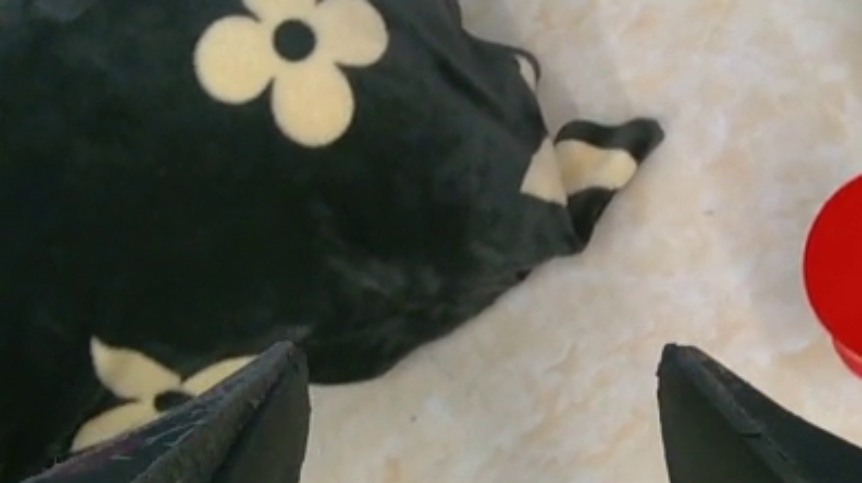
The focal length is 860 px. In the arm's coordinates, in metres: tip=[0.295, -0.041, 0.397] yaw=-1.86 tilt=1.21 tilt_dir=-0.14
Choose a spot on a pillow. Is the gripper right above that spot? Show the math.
Pillow: pixel (220, 133)
Where the gripper would land: (734, 467)
Error right in the image ≈ -0.231 m
Error up in the image ≈ 0.165 m
Image right, in the arm's axes = (cos(yaw), sin(yaw)) = (cos(-1.86), sin(-1.86)) = (-0.285, -0.958)
Image up, in the arm's axes = (-sin(yaw), cos(yaw)) = (0.958, -0.285)
Move = error right × image right + error up × image up = -0.231 × (-0.285, -0.958) + 0.165 × (0.958, -0.285) = (0.224, 0.174) m
Goal = tip + move = (0.295, -0.041) + (0.224, 0.174) = (0.519, 0.133) m
Length of the move = √(0.224² + 0.174²) = 0.284 m
Lined up (within 0.02 m)? 0.284 ≥ 0.02, so no
